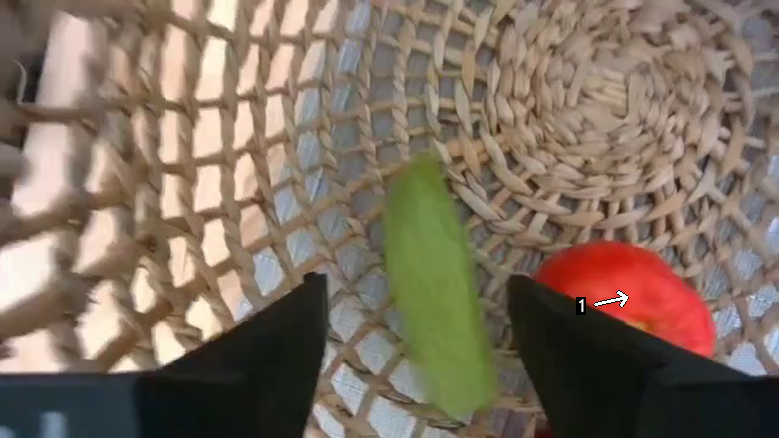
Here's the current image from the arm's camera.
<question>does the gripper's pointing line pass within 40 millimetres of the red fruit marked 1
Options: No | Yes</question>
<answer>No</answer>
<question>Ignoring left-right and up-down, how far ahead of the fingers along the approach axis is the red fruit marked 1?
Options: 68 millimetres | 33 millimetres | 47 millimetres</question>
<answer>47 millimetres</answer>
